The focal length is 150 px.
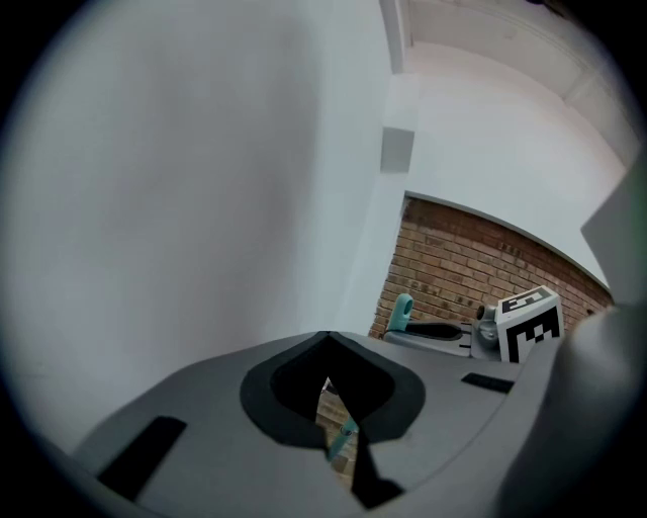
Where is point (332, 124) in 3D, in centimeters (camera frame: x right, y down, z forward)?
(1.3, -23.1, 21.7)

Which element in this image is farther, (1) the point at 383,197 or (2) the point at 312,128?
(1) the point at 383,197

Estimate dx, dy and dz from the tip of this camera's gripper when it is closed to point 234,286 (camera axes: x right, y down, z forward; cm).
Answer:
(-10.5, -2.2, 3.8)

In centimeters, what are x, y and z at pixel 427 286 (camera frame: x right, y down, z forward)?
(62.4, 17.8, 82.4)

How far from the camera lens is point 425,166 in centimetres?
67.2

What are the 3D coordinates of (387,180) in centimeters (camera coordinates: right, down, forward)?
(32.1, -39.5, 70.1)

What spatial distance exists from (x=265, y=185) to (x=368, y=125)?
45.5 centimetres

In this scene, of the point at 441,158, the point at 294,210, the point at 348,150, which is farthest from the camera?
the point at 441,158

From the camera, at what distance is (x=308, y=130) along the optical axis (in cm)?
17.4

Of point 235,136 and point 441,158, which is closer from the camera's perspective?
point 235,136

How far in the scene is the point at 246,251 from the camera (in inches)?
5.98

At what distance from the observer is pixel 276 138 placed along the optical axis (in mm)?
136

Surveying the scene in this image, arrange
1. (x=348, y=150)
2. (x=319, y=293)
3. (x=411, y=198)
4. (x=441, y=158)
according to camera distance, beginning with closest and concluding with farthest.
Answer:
1. (x=348, y=150)
2. (x=319, y=293)
3. (x=441, y=158)
4. (x=411, y=198)

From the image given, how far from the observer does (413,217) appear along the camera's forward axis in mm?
834

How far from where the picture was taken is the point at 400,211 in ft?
2.727

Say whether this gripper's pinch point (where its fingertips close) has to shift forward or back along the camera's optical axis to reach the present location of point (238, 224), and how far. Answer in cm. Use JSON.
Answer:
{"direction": "forward", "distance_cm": 2.3}

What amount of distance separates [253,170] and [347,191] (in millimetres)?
293

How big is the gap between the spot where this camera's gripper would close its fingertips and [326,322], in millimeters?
513

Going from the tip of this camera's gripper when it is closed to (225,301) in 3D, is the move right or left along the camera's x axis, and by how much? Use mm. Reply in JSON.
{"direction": "left", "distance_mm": 113}

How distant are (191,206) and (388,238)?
30.07 inches

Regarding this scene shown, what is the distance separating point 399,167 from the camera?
2.135 ft

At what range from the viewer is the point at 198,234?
10.1 centimetres

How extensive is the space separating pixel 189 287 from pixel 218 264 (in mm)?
33

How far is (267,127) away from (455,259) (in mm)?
1058

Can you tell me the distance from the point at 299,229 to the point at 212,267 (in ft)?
0.460

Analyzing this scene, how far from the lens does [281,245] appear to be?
20.5 cm

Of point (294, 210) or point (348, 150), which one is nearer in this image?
point (294, 210)
